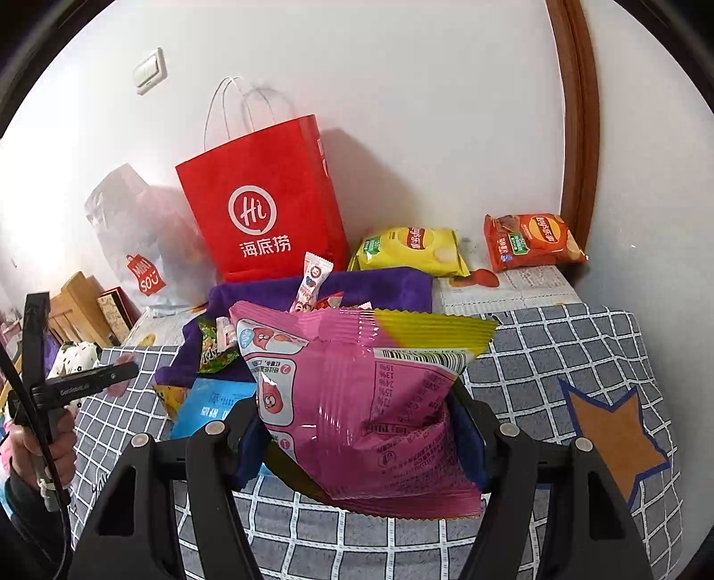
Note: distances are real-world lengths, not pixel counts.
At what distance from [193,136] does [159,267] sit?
26.0 cm

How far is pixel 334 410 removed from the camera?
81 mm

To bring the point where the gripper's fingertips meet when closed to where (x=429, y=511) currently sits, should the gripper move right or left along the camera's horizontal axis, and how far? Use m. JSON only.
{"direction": "right", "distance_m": 0.026}

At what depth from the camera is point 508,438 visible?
0.07 meters

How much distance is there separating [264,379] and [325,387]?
2.1 centimetres

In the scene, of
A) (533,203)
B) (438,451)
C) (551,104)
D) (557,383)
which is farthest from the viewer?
(533,203)

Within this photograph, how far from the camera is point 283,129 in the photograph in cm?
29.4

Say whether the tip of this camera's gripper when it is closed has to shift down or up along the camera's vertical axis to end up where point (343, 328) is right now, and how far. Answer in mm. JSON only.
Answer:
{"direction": "up", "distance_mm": 28}

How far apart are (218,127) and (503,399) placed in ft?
1.97

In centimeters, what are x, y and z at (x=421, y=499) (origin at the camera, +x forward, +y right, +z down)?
(8.6, 2.3, 7.6)

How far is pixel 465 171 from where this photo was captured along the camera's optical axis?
0.42 metres

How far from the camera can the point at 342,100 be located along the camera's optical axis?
1.180 feet

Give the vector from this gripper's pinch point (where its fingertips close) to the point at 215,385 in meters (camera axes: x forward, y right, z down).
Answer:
(0.118, -0.154, 0.048)

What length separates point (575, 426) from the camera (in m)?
0.19

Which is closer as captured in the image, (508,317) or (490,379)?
(490,379)

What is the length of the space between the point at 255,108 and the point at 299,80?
0.297ft

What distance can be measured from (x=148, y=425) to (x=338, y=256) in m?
0.40

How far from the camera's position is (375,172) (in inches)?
17.41

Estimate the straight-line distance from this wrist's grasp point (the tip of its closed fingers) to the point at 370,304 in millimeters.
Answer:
233

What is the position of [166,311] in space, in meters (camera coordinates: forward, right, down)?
(0.481, -0.421, 0.017)

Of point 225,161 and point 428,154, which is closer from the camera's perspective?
point 225,161

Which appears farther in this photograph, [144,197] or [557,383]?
[144,197]

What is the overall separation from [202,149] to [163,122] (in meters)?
0.13

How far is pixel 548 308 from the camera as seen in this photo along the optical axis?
0.31 metres

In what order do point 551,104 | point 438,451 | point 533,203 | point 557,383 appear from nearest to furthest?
point 438,451 < point 557,383 < point 551,104 < point 533,203

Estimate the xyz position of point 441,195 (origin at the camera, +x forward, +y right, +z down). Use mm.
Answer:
(457, 143, -197)

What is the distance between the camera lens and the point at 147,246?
1.207ft
